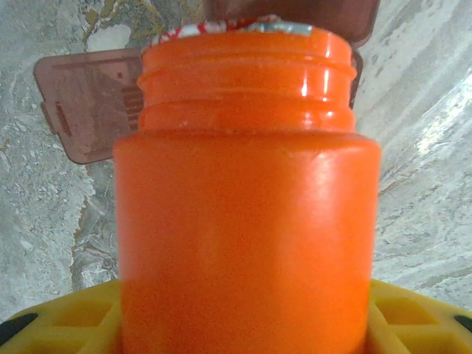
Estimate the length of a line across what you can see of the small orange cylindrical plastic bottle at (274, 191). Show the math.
Real span ≈ 5.2 cm
Endpoints: (116, 191), (376, 191)
Apparent span = 376 - 116 = 260 px
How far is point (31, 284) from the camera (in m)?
0.252
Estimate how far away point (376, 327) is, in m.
0.060
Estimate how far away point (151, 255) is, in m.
0.054
